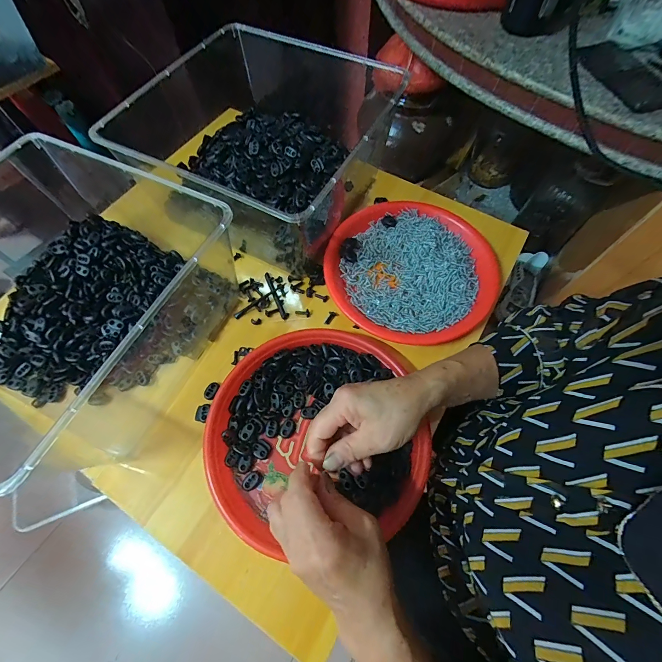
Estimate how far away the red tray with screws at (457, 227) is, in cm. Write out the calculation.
Endpoints: (323, 273), (501, 274)
Actual span: about 24.7 cm
Span in pixels = sqrt((501 - 323)^2 + (274 - 273)^2) = 178 px
Focal length: about 330 px
Distance = focal length * actual span / span in pixels = 330 * 24.7 / 178 = 45.8 cm
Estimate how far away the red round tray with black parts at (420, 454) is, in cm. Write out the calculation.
Endpoints: (285, 333), (285, 563)
Actual span: about 25.5 cm
Span in pixels = 563 - 333 = 230 px
Distance = focal length * actual span / span in pixels = 330 * 25.5 / 230 = 36.6 cm
